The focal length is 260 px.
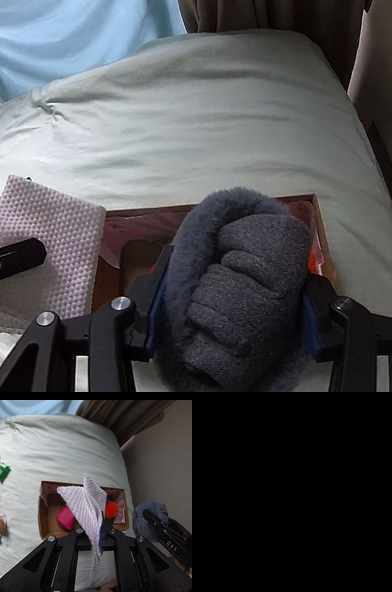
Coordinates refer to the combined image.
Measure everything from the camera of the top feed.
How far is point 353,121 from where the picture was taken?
43.1cm

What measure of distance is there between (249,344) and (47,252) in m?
0.141

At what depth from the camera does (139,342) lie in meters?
0.069

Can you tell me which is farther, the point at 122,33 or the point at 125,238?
the point at 122,33

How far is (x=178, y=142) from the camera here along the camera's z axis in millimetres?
503

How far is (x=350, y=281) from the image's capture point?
0.318m

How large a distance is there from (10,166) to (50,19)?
1.969 ft

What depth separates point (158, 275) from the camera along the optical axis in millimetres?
98

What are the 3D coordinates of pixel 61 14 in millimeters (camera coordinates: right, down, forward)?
(-544, -671, 727)

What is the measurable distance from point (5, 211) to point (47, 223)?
33mm

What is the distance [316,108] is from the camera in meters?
0.463

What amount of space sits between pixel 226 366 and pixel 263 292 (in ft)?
0.096

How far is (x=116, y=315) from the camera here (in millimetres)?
74

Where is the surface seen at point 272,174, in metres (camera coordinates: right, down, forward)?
(0.128, -0.036, 0.425)

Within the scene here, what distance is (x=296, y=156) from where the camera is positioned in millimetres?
428

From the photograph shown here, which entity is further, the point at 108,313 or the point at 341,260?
the point at 341,260

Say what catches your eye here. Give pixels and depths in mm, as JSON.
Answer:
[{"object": "grey fuzzy glove", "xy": [245, 291], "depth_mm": 84}, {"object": "box", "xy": [320, 227], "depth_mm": 270}]

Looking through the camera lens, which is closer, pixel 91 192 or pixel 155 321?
pixel 155 321
